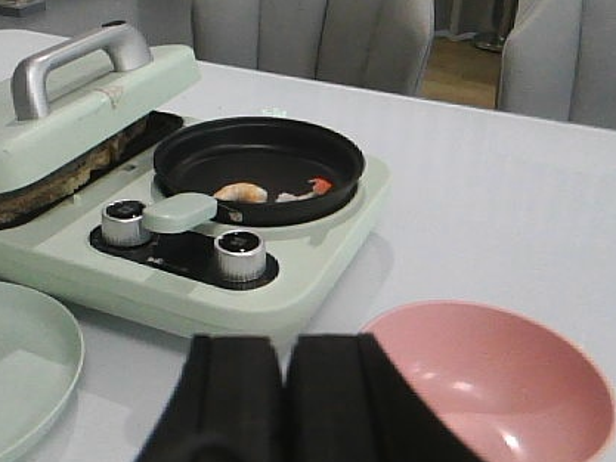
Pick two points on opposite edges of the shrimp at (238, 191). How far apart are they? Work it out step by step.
Physical size: about 3.9 cm
Endpoints: (216, 190), (266, 193)
Size in the image = sqrt((266 - 216)^2 + (193 - 190)^2) = 50 px
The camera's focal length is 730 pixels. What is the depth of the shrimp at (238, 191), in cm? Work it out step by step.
Depth = focal length * physical size / size in the image = 730 * 3.9 / 50 = 56.9 cm
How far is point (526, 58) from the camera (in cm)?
118.3
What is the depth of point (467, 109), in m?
0.897
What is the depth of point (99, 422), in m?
0.416
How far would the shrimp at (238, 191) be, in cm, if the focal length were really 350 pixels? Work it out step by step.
Depth = focal length * physical size / size in the image = 350 * 3.9 / 50 = 27.3 cm
